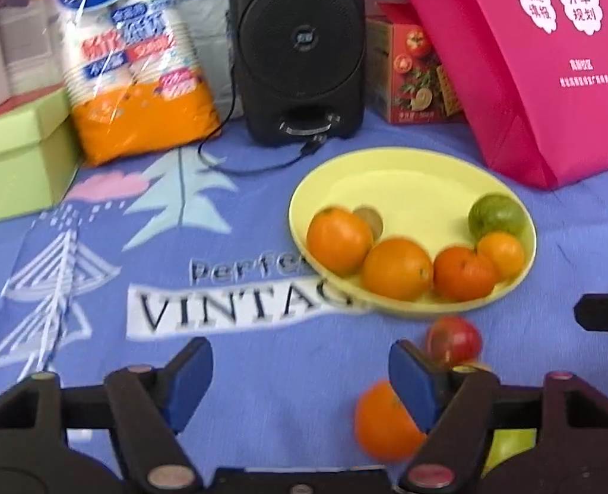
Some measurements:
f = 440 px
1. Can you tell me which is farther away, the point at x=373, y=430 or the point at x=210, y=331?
point at x=210, y=331
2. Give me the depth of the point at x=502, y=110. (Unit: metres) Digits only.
0.346
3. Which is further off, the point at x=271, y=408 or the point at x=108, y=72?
point at x=108, y=72
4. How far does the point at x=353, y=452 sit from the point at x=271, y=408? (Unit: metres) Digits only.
0.045
